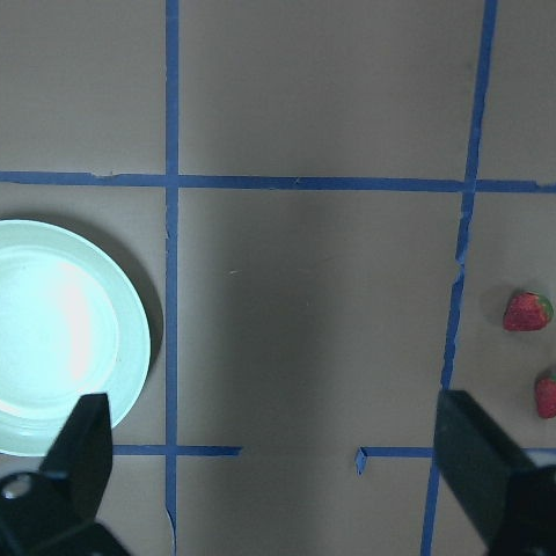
[request] Which way should the end effector shift to line up with the plate at pixel (23, 321), left or right?
[reply] Left.
[request] Depth estimate for the plate at pixel (23, 321), please.
[reply] 44.6 centimeters.
[request] depth of the red strawberry at pixel (528, 313)
[reply] 42.9 centimeters.
[request] Tell me the sideways distance I'd have to cover to line up with the red strawberry at pixel (528, 313).
[reply] 21.7 centimeters to the right.
